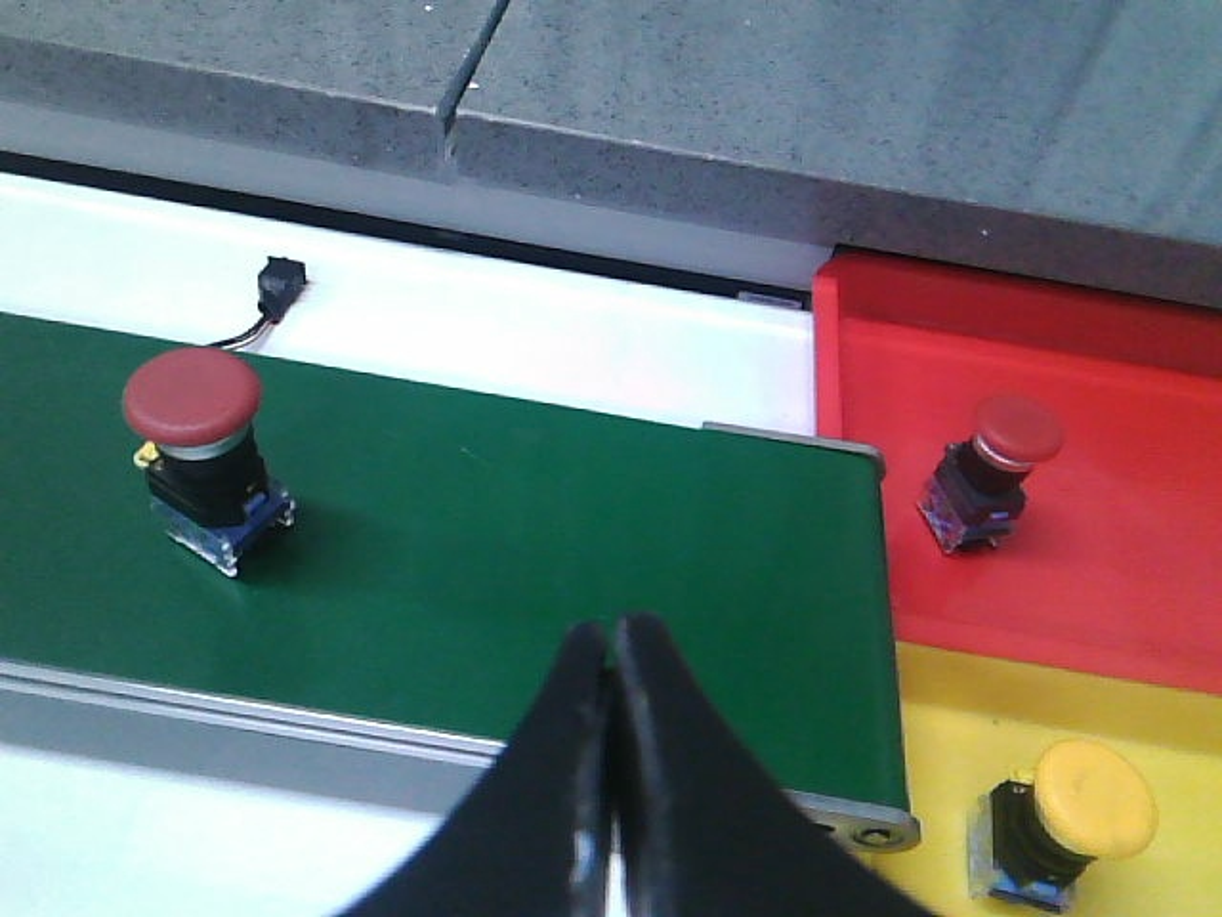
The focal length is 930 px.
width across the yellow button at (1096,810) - 3.6 centimeters.
